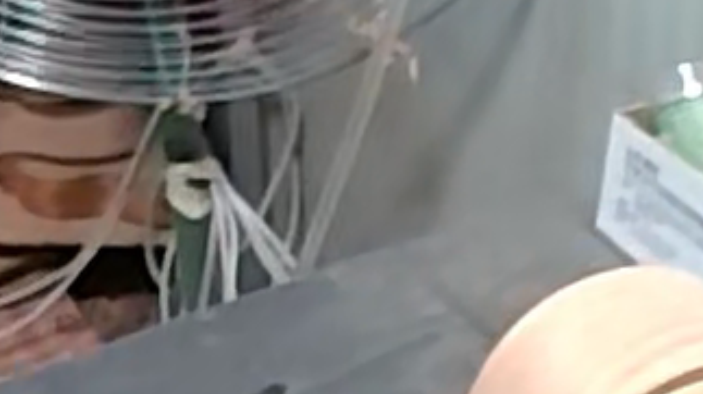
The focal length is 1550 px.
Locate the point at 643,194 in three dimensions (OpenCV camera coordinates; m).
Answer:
(0.183, -0.001, 0.978)

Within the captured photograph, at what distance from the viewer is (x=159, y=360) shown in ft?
3.12

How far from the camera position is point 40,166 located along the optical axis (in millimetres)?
2027

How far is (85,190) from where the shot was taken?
2.04 m

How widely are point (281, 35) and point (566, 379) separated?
2.300 feet

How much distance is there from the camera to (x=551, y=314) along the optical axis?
633 millimetres

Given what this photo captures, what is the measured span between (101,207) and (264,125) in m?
0.29

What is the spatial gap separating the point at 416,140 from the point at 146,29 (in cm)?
33.3

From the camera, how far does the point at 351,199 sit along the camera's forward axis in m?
1.59

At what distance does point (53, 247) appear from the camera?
6.473 ft

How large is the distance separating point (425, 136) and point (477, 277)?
53.3cm

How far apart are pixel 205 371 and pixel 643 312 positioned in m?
0.38

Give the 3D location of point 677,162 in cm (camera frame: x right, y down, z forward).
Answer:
(20.1, -2.1, 95.8)

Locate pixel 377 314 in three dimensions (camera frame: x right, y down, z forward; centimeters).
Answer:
(1.6, 7.4, 97.4)

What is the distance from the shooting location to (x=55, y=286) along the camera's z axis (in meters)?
1.94

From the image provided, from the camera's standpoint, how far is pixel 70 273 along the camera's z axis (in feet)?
6.35

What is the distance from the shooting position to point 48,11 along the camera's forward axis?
4.318ft
